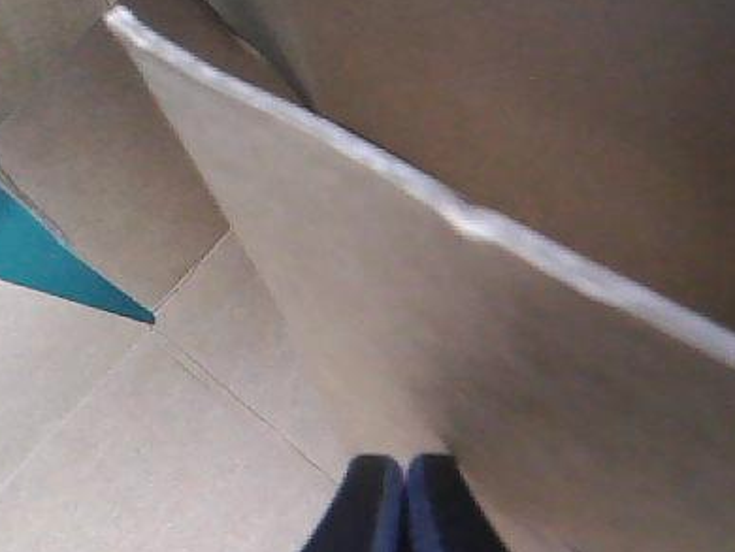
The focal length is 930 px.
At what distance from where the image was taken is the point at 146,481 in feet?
1.024

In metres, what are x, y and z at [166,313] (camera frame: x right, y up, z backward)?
(-0.072, -0.014, -0.338)

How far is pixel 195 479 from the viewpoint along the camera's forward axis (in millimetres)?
305

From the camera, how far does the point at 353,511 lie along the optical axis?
100 millimetres

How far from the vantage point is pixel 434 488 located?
10.6 cm

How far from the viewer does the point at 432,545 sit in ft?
0.309

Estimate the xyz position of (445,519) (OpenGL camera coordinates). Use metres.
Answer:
(0.008, -0.026, -0.099)

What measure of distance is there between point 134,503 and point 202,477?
0.084 feet

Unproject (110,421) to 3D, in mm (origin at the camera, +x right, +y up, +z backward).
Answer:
(-90, -51, -329)

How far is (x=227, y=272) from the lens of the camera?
1.096ft

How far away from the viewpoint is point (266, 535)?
287 mm

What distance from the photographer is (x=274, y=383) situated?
308mm

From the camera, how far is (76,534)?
314 millimetres
